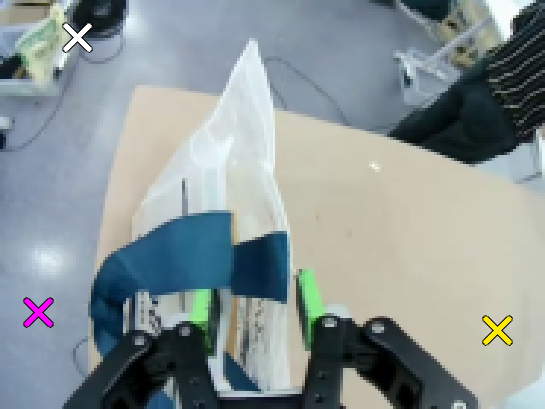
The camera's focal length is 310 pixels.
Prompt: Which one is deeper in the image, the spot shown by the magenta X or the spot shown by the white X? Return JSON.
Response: {"answer": "spot shown by the white X"}

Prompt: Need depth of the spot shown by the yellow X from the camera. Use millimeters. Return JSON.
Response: {"answer_mm": 545}

